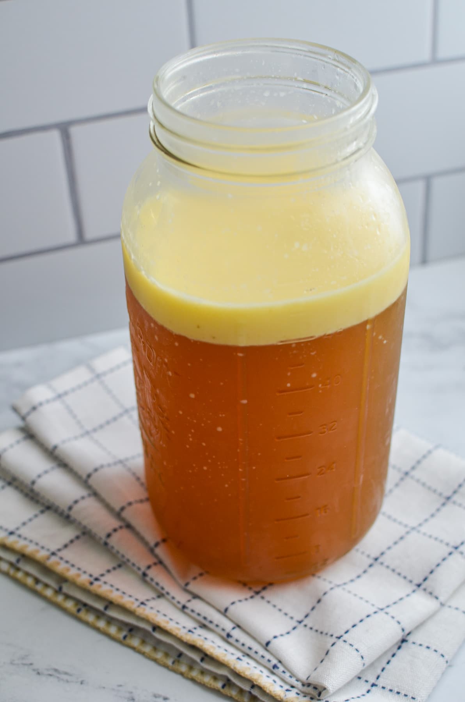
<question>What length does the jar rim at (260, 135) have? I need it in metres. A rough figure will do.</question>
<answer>0.09 metres</answer>
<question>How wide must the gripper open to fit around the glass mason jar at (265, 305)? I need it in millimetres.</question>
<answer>109 millimetres</answer>
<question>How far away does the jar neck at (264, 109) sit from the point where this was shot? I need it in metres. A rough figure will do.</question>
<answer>0.56 metres</answer>
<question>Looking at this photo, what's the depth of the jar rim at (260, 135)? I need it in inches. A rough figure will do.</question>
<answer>19 inches</answer>
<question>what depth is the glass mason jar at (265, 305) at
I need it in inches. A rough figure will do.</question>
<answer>20 inches</answer>
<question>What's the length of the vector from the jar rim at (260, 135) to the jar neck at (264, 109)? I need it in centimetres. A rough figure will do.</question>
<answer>9 centimetres</answer>
